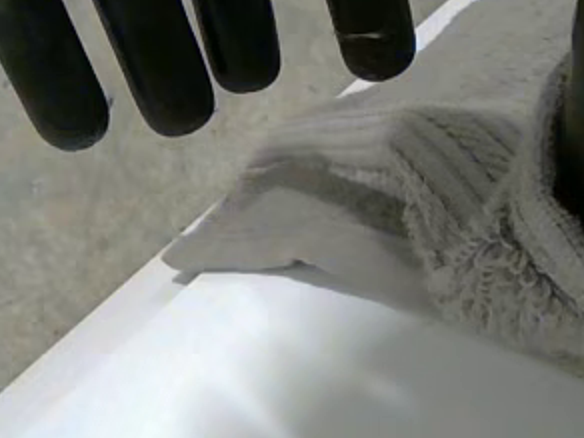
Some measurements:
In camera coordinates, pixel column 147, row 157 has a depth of 0.550 m.
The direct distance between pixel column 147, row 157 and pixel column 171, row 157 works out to 0.017 m.
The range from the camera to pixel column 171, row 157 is 0.555 m.
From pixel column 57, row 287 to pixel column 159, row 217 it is 0.082 m.
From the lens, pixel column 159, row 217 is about 0.555 m away.
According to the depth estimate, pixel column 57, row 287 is 0.536 m from the camera.
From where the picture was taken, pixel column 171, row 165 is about 0.555 m away.
